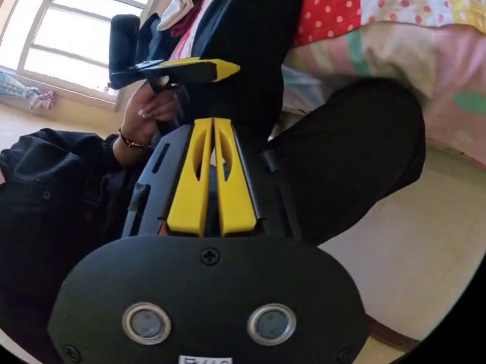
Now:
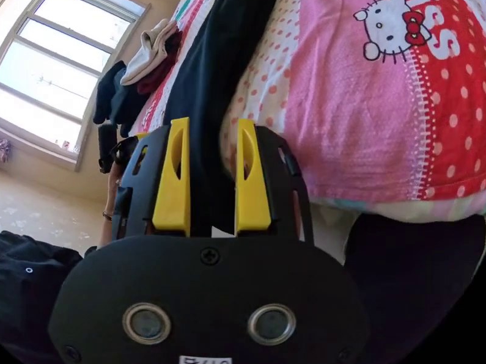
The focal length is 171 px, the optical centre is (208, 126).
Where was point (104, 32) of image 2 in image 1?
out of view
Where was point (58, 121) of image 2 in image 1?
[98, 71]
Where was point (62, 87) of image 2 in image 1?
[100, 41]
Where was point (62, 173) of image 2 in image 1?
[103, 114]
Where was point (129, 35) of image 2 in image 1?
out of view
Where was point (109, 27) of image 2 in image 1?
out of view
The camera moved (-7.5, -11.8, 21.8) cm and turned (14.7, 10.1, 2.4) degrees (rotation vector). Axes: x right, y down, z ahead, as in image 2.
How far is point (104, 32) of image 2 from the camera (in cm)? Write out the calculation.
Match in image 1: out of view, so can't triangulate
Estimated depth ≈ 168.0 cm
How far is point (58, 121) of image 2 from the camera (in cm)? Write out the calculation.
Match in image 1: (98, 71)
Lens distortion: too large to triangulate
Estimated depth ≈ 140.5 cm
